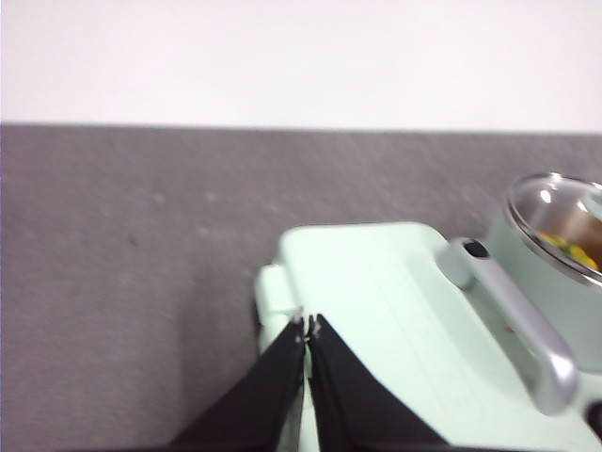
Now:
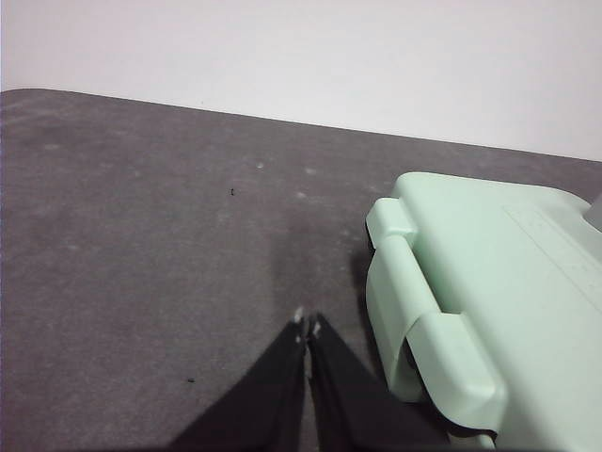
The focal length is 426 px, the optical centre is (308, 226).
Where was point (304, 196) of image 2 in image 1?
[206, 232]
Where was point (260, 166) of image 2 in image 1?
[159, 199]
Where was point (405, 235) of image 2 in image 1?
[286, 312]
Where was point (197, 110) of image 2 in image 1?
[85, 127]
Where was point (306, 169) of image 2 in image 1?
[207, 195]
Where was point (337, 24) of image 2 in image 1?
[221, 29]
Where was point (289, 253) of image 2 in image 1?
[193, 310]
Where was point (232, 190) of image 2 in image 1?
[132, 238]
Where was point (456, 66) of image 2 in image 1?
[345, 60]
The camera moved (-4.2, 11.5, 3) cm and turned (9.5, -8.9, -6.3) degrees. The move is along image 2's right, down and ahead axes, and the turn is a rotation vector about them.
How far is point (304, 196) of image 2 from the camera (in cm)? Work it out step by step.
In image 1: (206, 232)
Lens distortion: small
Corrected for the turn = (206, 232) rotated by (-9.5, 8.9, 6.3) degrees = (269, 295)
Shift in y = 295 - 196 = 99 px
Pixels from centre = 295 - 226 = 69 px
Depth = (focal length * move down - pixels from centre * move ahead) / shift = (426 * 11.5 - 69 * 3) / 99 = (4899 - 207) / 99 = 4692 / 99 = 47.4 cm
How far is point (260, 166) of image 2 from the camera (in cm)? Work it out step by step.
In image 1: (159, 199)
Lens distortion: small
Corrected for the turn = (159, 199) rotated by (-9.5, 8.9, 6.3) degrees = (230, 257)
Shift in y = 257 - 166 = 91 px
Pixels from centre = 257 - 226 = 31 px
Depth = (focal length * move down - pixels from centre * move ahead) / shift = (426 * 11.5 - 31 * 3) / 91 = (4899 - 93) / 91 = 4806 / 91 = 52.8 cm
